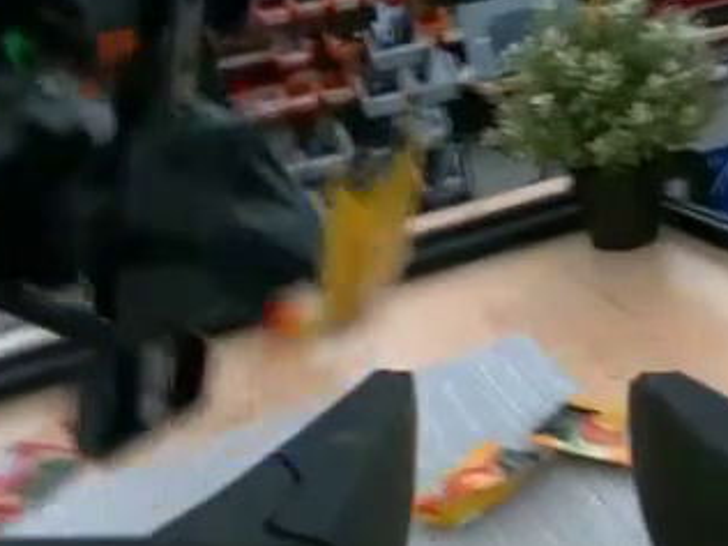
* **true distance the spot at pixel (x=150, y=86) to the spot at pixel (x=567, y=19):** 16.2 inches
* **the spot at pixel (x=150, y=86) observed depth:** 9.5 inches
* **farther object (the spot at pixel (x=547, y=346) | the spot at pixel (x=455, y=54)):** the spot at pixel (x=455, y=54)
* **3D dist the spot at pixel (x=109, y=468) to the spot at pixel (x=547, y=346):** 11.8 inches
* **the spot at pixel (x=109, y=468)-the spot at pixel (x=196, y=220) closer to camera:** the spot at pixel (x=196, y=220)
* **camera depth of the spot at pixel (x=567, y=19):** 22.0 inches
